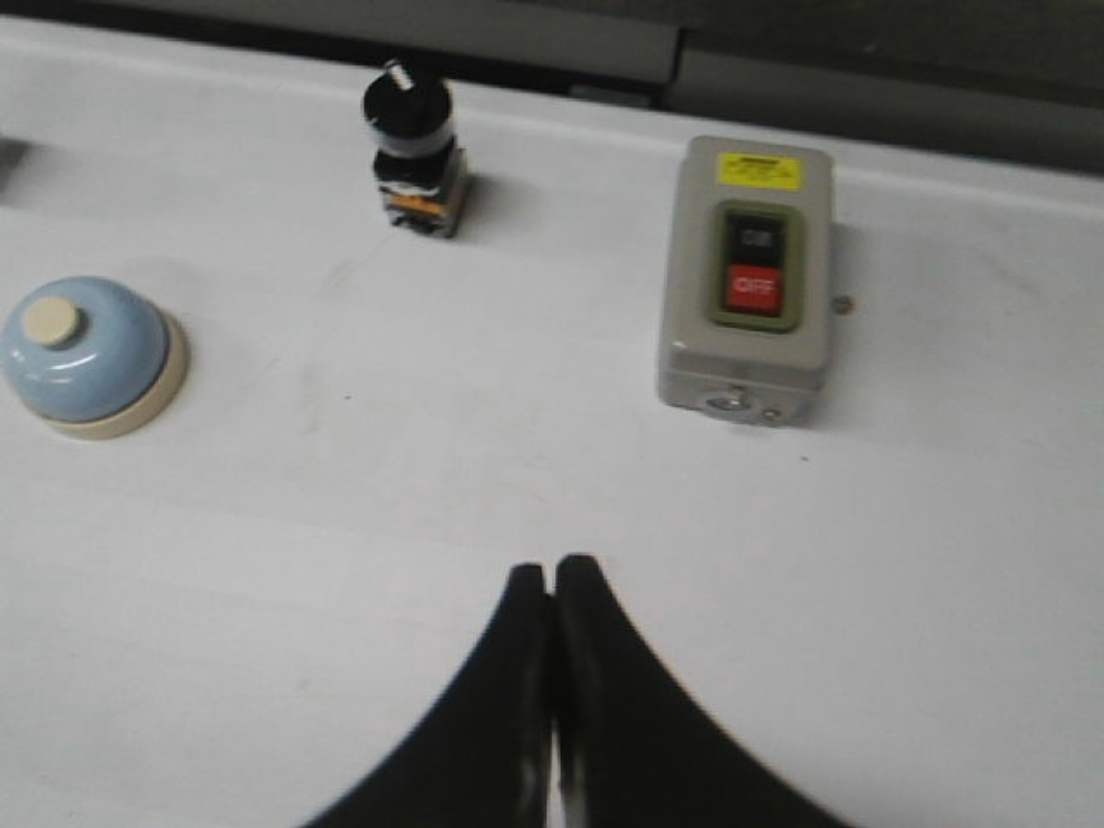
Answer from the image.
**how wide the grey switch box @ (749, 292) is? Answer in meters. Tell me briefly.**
The grey switch box @ (749, 292) has a width of 0.058 m.

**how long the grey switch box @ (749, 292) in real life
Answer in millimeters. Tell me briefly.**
Judging from the image, the grey switch box @ (749, 292) is about 110 mm long.

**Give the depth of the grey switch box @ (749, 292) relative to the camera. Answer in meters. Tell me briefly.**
The distance from the camera to the grey switch box @ (749, 292) is 0.307 m.

